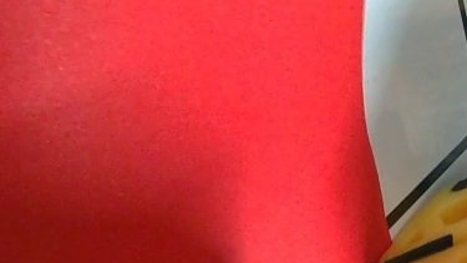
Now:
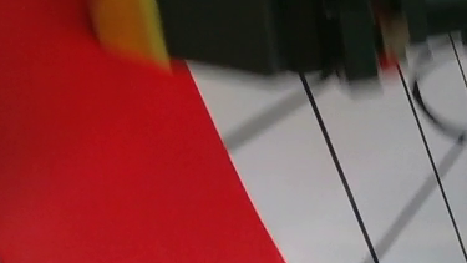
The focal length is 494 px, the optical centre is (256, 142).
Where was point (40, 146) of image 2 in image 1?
out of view
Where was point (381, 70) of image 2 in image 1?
out of view
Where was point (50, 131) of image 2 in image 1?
[148, 239]
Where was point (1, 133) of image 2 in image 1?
[64, 258]
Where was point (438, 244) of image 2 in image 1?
out of view
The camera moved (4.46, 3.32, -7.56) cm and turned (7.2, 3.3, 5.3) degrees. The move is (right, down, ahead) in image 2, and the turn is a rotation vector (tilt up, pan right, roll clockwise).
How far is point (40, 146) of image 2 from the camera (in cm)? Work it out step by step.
Same point in image 1: out of view, so can't triangulate
Depth by eye ≈ 15.5 cm
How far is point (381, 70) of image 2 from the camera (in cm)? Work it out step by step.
Same point in image 1: out of view, so can't triangulate
Depth by eye ≈ 13.2 cm
